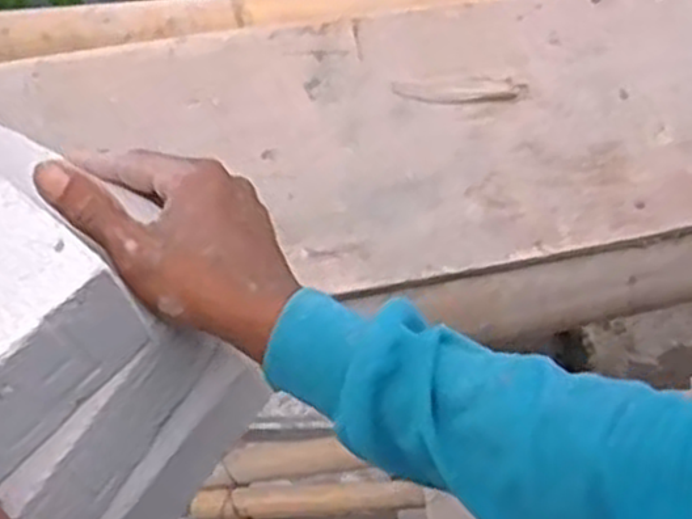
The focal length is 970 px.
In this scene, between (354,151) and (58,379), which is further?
(354,151)

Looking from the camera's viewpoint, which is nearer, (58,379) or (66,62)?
(58,379)

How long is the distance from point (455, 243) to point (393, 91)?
0.438 feet

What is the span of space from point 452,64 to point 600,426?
378 millimetres

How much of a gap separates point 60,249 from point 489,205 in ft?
1.05

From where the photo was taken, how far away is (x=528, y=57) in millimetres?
704

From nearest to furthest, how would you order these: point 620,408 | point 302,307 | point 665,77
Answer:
point 620,408 < point 302,307 < point 665,77

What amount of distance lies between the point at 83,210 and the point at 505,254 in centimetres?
27.9

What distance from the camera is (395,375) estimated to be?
0.42 meters

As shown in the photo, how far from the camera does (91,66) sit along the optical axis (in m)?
0.73

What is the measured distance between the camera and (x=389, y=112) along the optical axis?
693 mm

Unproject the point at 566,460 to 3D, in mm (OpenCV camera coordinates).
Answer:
(92, 83, 391)

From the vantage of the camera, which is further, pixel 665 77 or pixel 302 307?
pixel 665 77

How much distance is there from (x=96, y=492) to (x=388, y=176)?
28.9 cm

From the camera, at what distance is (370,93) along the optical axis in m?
0.70

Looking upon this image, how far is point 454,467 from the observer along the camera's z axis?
0.42 meters

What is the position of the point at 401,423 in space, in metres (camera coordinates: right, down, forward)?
(0.026, 0.073, 0.427)

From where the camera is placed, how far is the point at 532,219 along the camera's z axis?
0.64 metres

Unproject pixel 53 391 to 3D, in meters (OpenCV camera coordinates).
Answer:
(-0.121, 0.056, 0.431)

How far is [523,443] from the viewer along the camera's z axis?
398mm

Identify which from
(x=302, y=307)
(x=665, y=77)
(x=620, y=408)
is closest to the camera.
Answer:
(x=620, y=408)

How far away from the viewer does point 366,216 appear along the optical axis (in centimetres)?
65.7

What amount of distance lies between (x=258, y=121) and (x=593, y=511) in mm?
402
